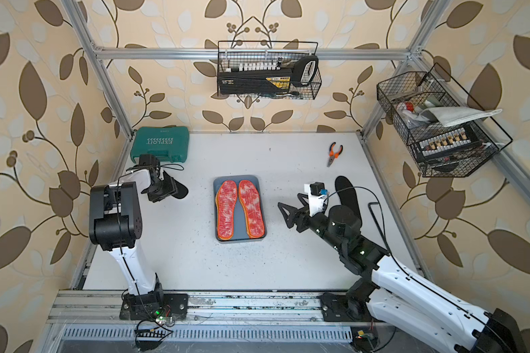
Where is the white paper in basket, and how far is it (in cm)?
(447, 116), 65.3 cm
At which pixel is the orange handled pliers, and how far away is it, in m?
(332, 155), 1.131 m
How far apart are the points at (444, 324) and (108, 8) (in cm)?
120.8
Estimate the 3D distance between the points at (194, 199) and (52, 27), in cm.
73.7
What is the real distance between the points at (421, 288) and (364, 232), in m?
0.151
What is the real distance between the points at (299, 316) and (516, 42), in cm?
91.7
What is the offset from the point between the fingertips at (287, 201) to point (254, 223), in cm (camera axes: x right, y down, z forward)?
-9.4, 10.3, 12.4
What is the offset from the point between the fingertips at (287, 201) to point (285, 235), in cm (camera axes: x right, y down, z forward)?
1.8, 14.5, 11.8
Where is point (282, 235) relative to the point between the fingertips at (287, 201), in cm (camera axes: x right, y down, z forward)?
0.9, 14.6, 12.4
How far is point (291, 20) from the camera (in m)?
0.859
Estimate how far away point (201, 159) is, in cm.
112.1
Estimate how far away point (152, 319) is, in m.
0.723
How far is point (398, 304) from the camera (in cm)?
58.7
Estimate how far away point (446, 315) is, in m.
0.450
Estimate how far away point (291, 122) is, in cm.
121.6
